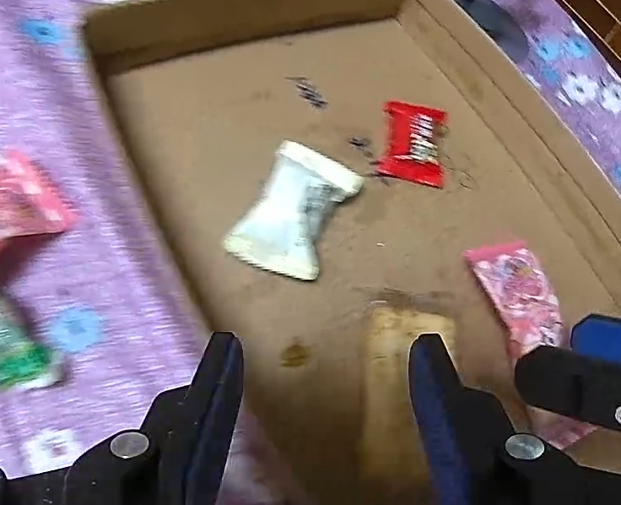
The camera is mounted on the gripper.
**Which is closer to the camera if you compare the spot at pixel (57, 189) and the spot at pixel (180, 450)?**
It's the spot at pixel (180, 450).

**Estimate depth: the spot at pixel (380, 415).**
It's roughly 17.9 cm from the lens.

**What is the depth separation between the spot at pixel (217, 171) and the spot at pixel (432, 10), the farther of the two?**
By about 6.6 cm.

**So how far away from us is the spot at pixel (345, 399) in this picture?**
Depth: 18.8 cm.

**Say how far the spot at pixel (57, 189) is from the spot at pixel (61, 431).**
That's roughly 9.5 cm.

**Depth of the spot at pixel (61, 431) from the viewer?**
Maybe 15.6 cm.

